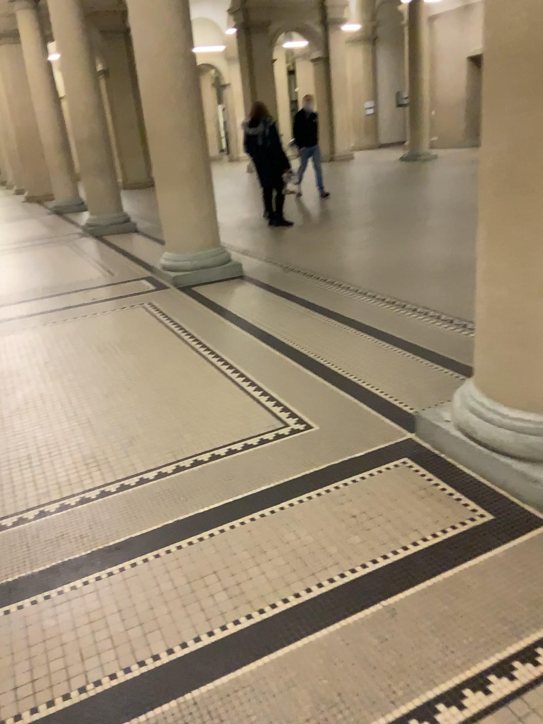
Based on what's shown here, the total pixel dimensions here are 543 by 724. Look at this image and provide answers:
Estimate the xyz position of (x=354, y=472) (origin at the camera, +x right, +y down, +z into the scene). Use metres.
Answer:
(0.33, 0.44, 2.43)

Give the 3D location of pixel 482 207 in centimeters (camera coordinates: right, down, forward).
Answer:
(71, -52, 203)

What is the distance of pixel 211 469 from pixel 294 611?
903mm

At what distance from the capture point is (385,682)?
152 cm

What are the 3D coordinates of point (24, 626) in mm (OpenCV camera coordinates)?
(-740, 789, 1813)

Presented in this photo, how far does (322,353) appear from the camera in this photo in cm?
368

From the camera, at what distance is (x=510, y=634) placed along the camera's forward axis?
5.31ft

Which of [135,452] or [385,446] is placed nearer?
[385,446]

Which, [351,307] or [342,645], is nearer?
[342,645]

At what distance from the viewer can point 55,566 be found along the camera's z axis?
2060 mm

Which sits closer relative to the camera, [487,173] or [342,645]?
[342,645]

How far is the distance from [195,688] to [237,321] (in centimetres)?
308

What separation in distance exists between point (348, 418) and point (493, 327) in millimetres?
914

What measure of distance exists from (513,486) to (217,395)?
1628 millimetres

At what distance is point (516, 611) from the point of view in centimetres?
169

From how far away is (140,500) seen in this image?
239 centimetres

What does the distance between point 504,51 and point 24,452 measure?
2.55m

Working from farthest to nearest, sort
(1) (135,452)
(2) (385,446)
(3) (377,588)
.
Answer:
(1) (135,452) > (2) (385,446) > (3) (377,588)

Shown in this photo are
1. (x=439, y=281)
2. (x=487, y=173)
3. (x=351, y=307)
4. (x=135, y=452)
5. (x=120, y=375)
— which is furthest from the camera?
(x=439, y=281)

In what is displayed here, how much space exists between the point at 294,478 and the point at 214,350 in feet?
5.39

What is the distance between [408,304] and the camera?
14.5ft

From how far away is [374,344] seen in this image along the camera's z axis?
374 centimetres

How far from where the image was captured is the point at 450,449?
243cm
